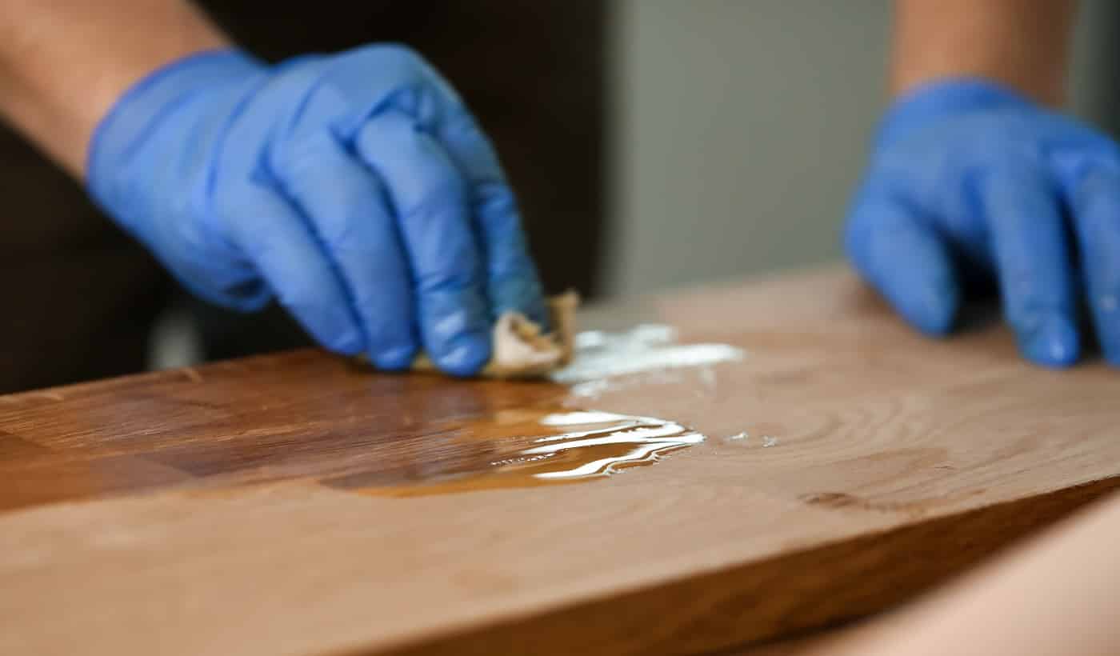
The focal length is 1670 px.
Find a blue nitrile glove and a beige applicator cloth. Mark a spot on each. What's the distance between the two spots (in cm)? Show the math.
Blue nitrile glove: at (322, 199), depth ≈ 53.5 cm
Beige applicator cloth: at (526, 342), depth ≈ 54.0 cm
Gap across the image ≈ 7.9 cm
Depth gap = 54.0 − 53.5 = 0.5 cm
Distance = √(gap across the image² + depth gap²) = √(7.9² + 0.5²) = 7.9 cm
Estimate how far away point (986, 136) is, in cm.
62.6
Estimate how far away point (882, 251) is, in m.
0.635
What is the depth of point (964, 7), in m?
0.701
